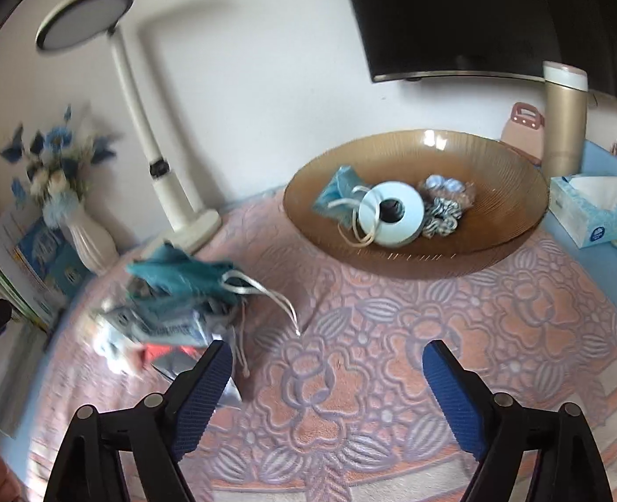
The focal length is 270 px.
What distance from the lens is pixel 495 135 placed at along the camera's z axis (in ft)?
1.469

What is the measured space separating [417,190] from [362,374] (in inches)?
8.45

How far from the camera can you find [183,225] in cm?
44.4

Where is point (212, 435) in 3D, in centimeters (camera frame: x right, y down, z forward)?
(-7.8, 14.2, 16.7)

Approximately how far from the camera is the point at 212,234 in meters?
0.402

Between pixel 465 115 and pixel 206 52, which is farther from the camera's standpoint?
pixel 465 115

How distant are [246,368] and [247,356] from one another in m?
0.013

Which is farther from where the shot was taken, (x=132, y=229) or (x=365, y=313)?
(x=132, y=229)

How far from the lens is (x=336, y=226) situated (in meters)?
0.289

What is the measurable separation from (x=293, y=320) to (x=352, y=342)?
0.195ft

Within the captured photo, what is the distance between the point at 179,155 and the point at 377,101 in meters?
0.370

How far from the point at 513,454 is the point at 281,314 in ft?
0.734

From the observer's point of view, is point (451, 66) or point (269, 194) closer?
point (451, 66)

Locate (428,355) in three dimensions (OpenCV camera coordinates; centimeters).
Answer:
(4.9, 4.3, 9.7)

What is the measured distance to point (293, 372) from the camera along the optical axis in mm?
197

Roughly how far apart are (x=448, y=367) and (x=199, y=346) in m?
0.177

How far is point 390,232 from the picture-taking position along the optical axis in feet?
0.847

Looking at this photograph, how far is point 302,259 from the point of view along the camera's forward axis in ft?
0.979

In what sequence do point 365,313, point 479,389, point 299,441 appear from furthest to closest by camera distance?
point 365,313, point 299,441, point 479,389

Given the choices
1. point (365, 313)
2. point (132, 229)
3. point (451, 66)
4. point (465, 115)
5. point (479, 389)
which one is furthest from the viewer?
point (132, 229)

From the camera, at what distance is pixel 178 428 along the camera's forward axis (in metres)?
0.058

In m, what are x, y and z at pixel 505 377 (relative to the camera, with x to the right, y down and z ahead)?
(0.134, 0.085, 0.134)

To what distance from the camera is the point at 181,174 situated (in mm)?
470
